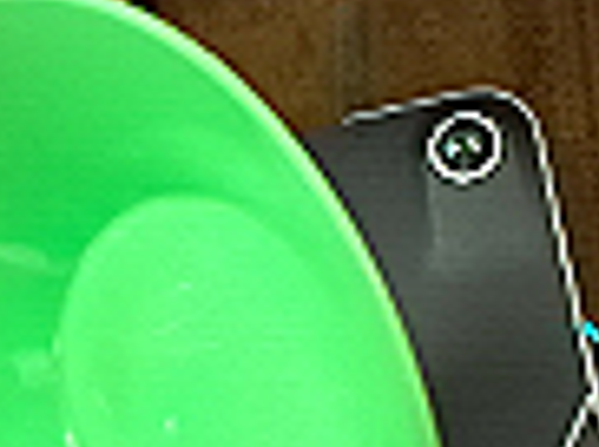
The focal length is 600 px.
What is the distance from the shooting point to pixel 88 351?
0.188 meters

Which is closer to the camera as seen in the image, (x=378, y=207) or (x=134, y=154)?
(x=134, y=154)

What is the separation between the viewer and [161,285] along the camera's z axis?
0.579ft

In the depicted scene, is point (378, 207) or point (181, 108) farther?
point (378, 207)

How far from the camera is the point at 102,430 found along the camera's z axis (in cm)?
18.5

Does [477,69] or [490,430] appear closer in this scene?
[490,430]

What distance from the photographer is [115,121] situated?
0.155 meters

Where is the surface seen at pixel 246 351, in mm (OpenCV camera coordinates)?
(-14, 36, 163)

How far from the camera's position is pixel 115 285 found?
18.4 centimetres

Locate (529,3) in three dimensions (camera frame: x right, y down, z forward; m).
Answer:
(0.283, -0.271, 0.739)

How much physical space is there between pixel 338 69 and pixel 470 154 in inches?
16.15

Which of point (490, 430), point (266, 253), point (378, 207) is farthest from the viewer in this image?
point (378, 207)

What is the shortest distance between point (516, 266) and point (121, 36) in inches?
14.84

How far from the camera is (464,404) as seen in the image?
0.431m

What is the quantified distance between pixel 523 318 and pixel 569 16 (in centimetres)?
45.8

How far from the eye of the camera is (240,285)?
0.538ft

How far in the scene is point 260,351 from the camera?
16.1cm

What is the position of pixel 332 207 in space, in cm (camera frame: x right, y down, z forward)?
(0.6, -0.3, 10.9)

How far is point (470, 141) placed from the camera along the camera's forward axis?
1.533 ft

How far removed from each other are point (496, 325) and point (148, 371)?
1.057ft

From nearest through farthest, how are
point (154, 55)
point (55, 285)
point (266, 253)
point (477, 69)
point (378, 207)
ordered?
point (154, 55) < point (266, 253) < point (55, 285) < point (378, 207) < point (477, 69)

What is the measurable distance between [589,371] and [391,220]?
18.2 centimetres

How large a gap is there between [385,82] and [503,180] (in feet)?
1.260
